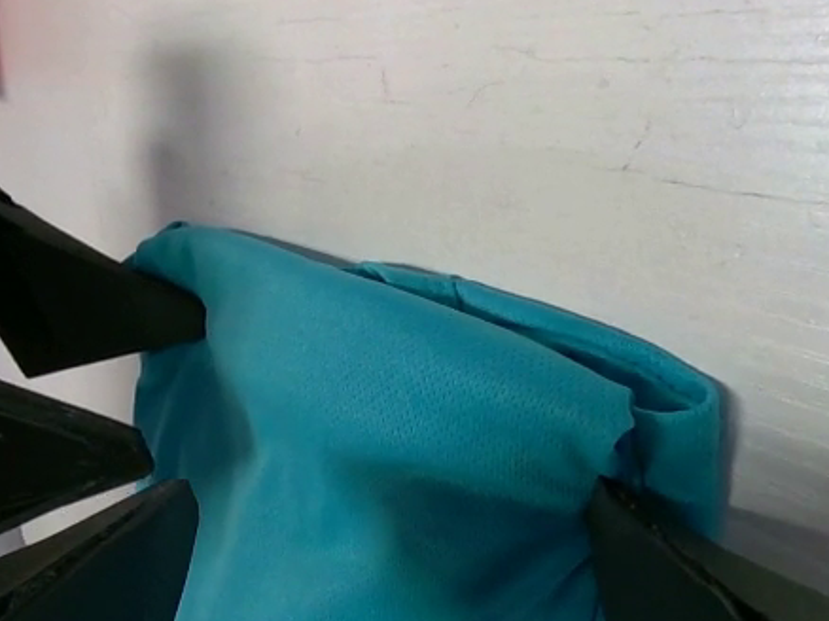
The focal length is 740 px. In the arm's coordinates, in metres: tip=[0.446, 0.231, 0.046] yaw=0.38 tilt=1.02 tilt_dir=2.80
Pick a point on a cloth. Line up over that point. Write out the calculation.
Cloth: pixel (392, 440)
Going straight down, the gripper lands at: (448, 480)
Gap right in the picture ≈ -0.015 m
Gap up in the picture ≈ 0.005 m
Picture right, in the arm's axes = (cos(yaw), sin(yaw)) = (cos(0.38), sin(0.38)) = (0.929, 0.371)
Picture up, in the arm's axes = (-sin(yaw), cos(yaw)) = (-0.371, 0.929)
Move = gap right × picture right + gap up × picture up = -0.015 × (0.929, 0.371) + 0.005 × (-0.371, 0.929) = (-0.016, -0.001) m
Target = tip + move = (0.446, 0.231) + (-0.016, -0.001) = (0.430, 0.230) m
Distance to move = √((-0.016)² + (-0.001)²) = 0.016 m
Lined up already (within 0.02 m)? 0.016 < 0.02, so yes
